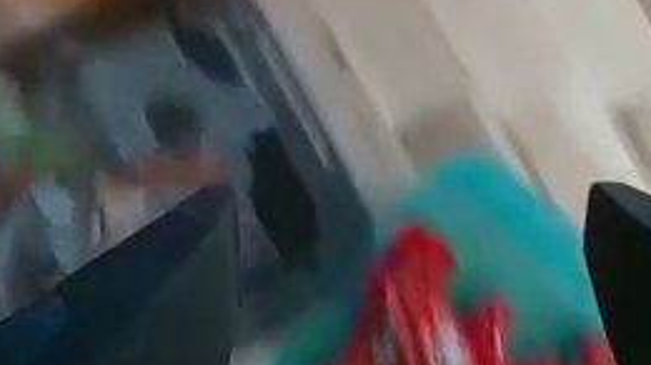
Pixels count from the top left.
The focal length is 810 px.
front-most of the point at 186,288, the point at 486,293: the point at 186,288
range the point at 186,288 to the point at 379,341: 26.4 centimeters
estimated depth of the point at 446,313: 32.8 centimeters
camera-to-point at 379,308 distance: 33.7 centimeters
lens-to-point at 349,298 distance: 35.1 centimeters
lens-to-point at 379,341 distance: 33.9 centimeters
Euclidean the point at 486,293–the point at 614,173: 8.3 centimeters
